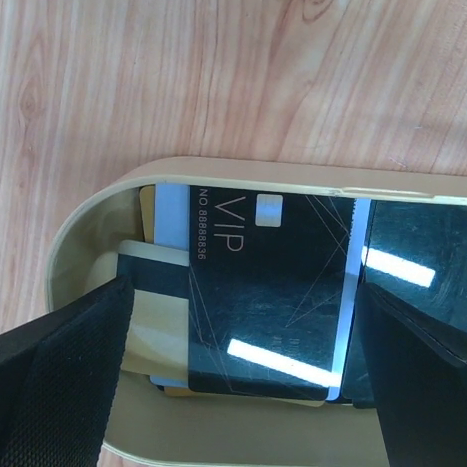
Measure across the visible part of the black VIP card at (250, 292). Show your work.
Physical size ≈ 5.3 cm
Endpoints: (190, 288), (340, 300)
Size in the image = √((340 − 190)² + (300 − 288)²) = 150 px
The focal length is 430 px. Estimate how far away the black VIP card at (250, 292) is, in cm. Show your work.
Depth = focal length × physical size ÷ size in the image = 430 × 5.3 ÷ 150 = 15.2 cm
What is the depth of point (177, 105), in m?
0.150
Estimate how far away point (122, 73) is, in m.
0.146
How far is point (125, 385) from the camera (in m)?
0.166
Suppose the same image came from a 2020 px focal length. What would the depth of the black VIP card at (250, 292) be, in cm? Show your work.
Depth = focal length × physical size ÷ size in the image = 2020 × 5.3 ÷ 150 = 71.4 cm
